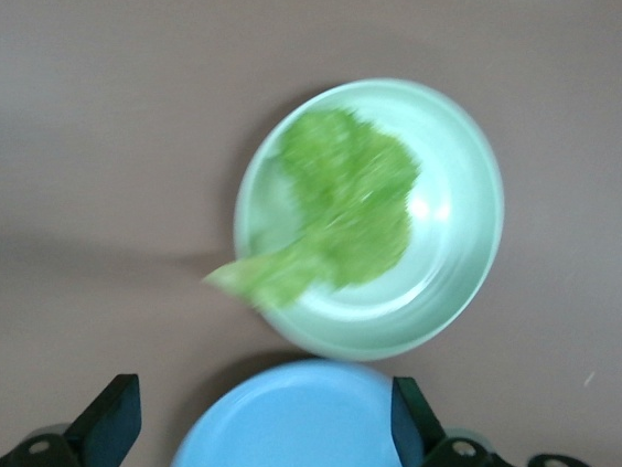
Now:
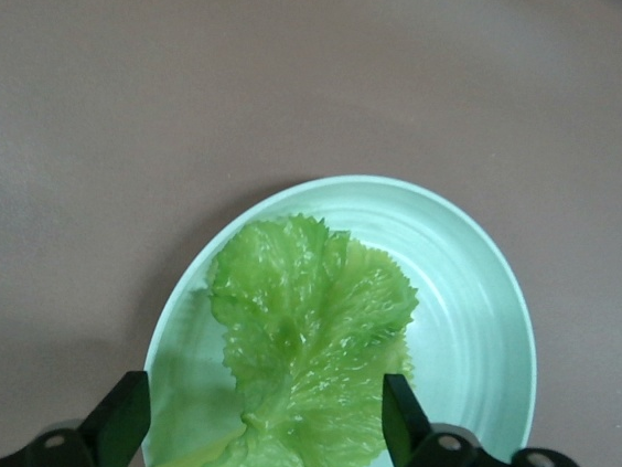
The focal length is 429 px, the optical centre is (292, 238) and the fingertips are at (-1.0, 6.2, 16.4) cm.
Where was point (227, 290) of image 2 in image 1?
[289, 157]
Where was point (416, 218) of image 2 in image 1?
[420, 113]
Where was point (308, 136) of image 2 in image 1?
[345, 51]
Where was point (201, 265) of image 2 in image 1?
[271, 141]
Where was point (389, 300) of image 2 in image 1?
[396, 170]
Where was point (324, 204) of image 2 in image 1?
[355, 102]
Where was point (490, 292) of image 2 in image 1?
[471, 171]
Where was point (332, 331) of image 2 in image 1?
[357, 188]
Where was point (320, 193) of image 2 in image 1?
[353, 93]
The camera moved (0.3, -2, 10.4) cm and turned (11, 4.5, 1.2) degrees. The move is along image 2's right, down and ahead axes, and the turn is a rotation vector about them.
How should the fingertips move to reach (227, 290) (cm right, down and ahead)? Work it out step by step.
In image 1: (289, 157)
Lens distortion: small
With the camera's turn undone = (289, 157) rotated by (-11, -4.5, -1.2) degrees = (255, 241)
Parallax in y = 241 - 290 = -49 px
Pixels from centre = 241 - 238 = 3 px
Depth = (focal length * move down - pixels from centre * move ahead) / parallax = (429 * (-2) - 3 * 10.4) / (-49) = (-858 - 31.2) / (-49) = -889.2 / (-49) = 18.1 cm
Right of the camera = (x - centre x) * depth / focal length = (227 - 292) * 18.1 / 429 = -2.7 cm
Down from the camera = (y - centre y) * depth / focal length = (290 - 238) * 18.1 / 429 = 2.2 cm
Offset = (right, down, depth) - fingertips = (-2.7, 2.2, 18.1) - (-1.0, 6.2, 16.4) = (-1.7, -4.0, 1.7) cm
Between the fingers? no
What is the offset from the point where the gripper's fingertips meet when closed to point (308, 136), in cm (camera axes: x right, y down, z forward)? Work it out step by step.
In image 1: (345, 51)
Lens distortion: small
With the camera's turn undone = (345, 51) rotated by (-11, -4.5, -1.2) degrees = (306, 143)
Parallax in y = 143 - 136 = 7 px, too small to triangulate
Depth ~ 21.9 cm
Right of the camera = (x - centre x) * depth / focal length = (308 - 292) * 21.9 / 429 = 0.8 cm
Down from the camera = (y - centre y) * depth / focal length = (136 - 238) * 21.9 / 429 = -5.2 cm
Offset = (right, down, depth) - fingertips = (0.8, -5.2, 21.9) - (-1.0, 6.2, 16.4) = (1.8, -11.4, 5.5) cm
Between the fingers? no
